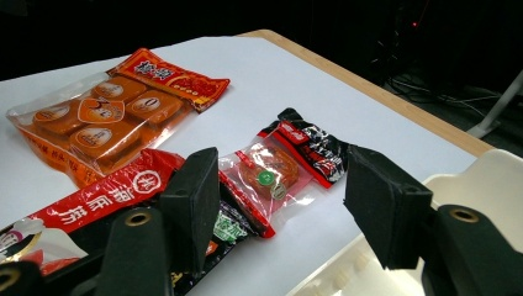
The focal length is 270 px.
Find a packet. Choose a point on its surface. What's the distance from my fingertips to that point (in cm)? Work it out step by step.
Where the fingertips would meet: at (282, 163), depth ≈ 11.2 cm
Packet: at (88, 126), depth ≈ 31.3 cm
Ahead = object depth - fingertip depth = 31.3 - 11.2 = 20.1 cm
Right of the fingertips ≈ -21.2 cm
Down from the fingertips ≈ -3.2 cm
Total distance = √(ahead² + right² + down²) = √(20.1² + (-21.2)² + (-3.2)²) = 29.4 cm
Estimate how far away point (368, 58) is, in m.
1.545
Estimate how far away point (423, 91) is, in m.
1.686
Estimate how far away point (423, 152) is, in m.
0.338
